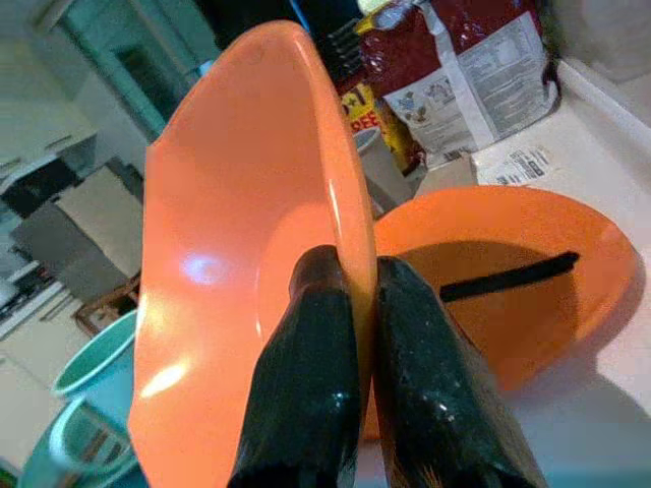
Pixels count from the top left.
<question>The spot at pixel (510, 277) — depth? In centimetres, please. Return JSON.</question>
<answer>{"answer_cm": 22.9}</answer>
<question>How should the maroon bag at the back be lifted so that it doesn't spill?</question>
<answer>Support it from underneath and keep any opening facing up.</answer>
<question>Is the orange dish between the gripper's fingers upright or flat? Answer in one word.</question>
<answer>Upright</answer>
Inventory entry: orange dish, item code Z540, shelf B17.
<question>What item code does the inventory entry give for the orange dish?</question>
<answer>Item code Z540</answer>
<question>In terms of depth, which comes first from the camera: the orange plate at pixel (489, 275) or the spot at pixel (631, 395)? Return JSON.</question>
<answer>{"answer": "spot at pixel (631, 395)"}</answer>
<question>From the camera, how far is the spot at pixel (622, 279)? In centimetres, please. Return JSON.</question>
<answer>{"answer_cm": 19.0}</answer>
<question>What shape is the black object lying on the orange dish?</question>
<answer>It is long, thin and straight.</answer>
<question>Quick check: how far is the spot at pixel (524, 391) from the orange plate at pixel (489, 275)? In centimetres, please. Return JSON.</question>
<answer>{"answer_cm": 7.6}</answer>
